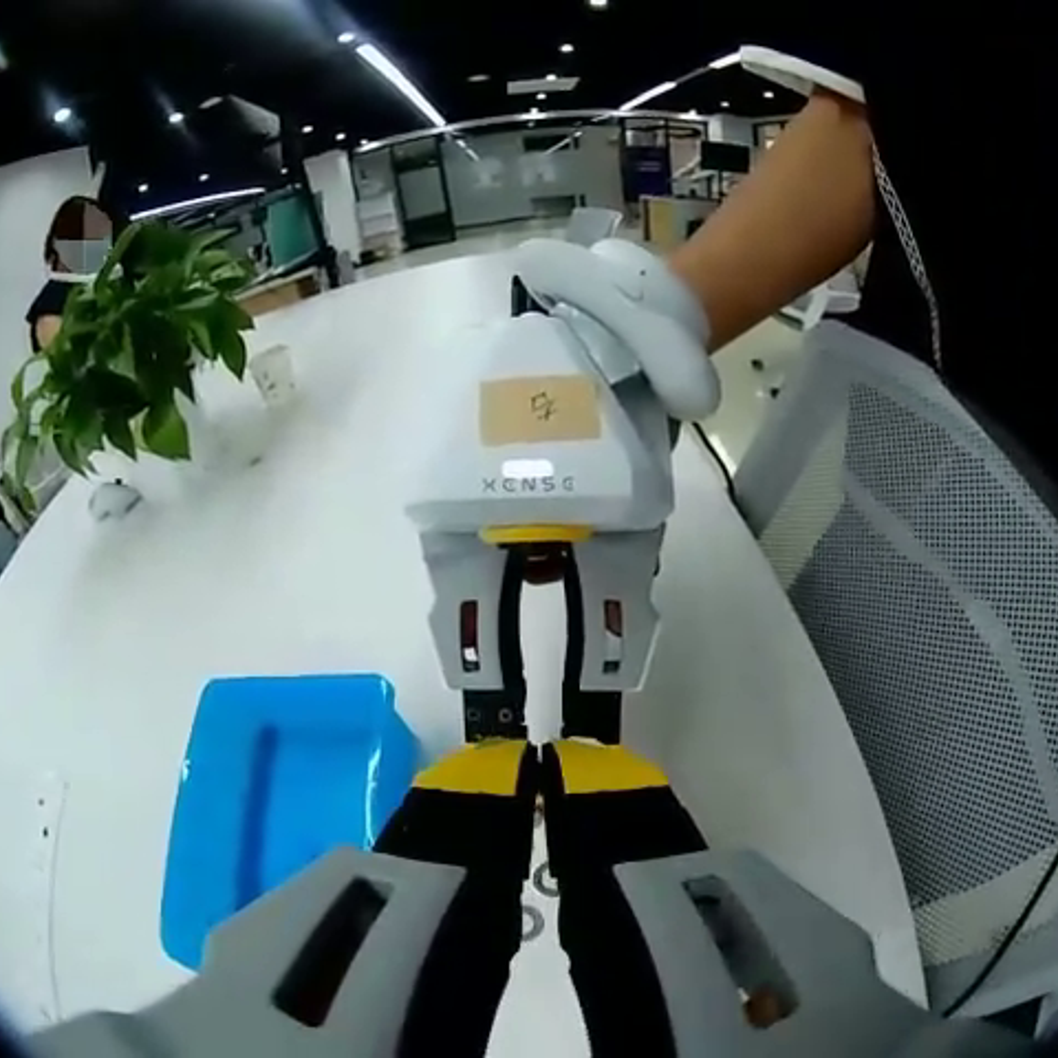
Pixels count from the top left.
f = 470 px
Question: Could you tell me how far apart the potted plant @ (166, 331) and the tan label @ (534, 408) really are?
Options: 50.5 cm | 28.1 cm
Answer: 50.5 cm

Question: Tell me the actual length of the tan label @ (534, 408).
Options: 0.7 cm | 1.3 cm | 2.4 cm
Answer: 2.4 cm

